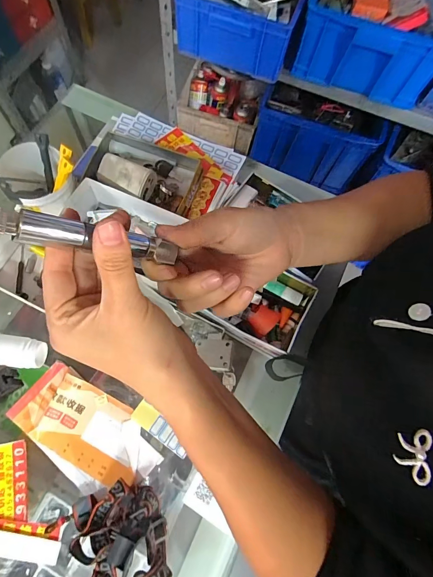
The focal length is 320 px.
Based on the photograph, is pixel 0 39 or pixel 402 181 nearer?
pixel 402 181

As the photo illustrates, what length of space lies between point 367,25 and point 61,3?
1582 millimetres

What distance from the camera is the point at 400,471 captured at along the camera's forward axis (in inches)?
13.22

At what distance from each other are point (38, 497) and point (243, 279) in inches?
20.90

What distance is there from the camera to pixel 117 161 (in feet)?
1.461

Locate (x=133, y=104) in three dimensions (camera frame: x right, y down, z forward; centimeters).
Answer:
(-51.1, -111.0, 190.2)

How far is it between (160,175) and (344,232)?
11.77 inches

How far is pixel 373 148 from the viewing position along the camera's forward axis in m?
0.979

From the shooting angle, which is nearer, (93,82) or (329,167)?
(329,167)

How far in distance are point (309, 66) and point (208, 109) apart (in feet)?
1.367

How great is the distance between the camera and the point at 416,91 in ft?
2.728

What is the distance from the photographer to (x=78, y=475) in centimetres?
36.0

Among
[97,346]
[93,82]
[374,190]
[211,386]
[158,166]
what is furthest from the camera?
[93,82]

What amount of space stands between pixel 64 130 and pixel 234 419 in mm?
556

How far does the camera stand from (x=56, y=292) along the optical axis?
177mm

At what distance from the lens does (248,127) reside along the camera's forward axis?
44.33 inches

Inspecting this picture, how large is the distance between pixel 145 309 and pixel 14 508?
0.343 meters

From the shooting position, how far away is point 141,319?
0.173m

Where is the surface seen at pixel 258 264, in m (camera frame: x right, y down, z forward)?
(0.031, -0.019, 0.249)

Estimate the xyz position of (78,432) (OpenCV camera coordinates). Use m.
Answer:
(-0.168, 0.173, 0.373)

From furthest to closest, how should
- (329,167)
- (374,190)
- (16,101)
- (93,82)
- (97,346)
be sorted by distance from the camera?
1. (93,82)
2. (16,101)
3. (329,167)
4. (374,190)
5. (97,346)

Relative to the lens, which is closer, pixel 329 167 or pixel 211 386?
pixel 211 386

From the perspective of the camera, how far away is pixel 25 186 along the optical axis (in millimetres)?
401
